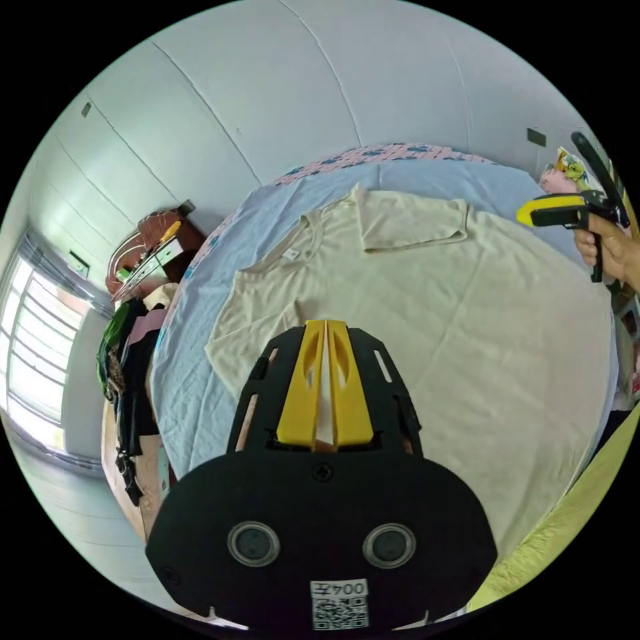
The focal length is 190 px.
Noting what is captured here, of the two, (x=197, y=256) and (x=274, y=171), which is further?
(x=274, y=171)

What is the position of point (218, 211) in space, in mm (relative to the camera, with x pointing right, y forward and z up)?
(-767, 1106, 848)

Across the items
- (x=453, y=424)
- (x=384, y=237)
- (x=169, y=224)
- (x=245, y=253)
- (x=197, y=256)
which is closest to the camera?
(x=453, y=424)

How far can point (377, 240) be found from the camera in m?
0.372

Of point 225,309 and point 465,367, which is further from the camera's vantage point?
point 225,309

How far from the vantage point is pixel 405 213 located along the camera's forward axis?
0.383 metres

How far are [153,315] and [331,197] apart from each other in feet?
5.095

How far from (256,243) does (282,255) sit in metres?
0.172

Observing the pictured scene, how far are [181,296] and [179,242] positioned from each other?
3.039 feet

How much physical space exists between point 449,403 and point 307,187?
2.693 ft

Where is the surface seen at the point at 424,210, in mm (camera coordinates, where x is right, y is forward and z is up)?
(245, 362, 279)

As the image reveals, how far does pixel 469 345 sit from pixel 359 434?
27.1 centimetres

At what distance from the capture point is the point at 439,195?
1.259ft

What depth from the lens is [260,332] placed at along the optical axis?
1.232 ft

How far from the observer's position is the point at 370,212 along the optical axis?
1.379ft

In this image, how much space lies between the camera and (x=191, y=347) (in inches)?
18.10

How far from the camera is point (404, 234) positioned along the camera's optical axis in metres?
0.360

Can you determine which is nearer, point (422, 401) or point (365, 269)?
point (422, 401)

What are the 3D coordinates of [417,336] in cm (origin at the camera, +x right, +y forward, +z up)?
(14.7, 27.1, -1.5)

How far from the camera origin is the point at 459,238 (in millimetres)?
308

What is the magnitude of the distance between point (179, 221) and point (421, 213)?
1.606 m

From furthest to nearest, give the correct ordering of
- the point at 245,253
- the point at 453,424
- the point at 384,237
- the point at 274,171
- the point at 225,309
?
the point at 274,171, the point at 245,253, the point at 225,309, the point at 384,237, the point at 453,424

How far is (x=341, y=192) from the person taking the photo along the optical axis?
0.528 meters
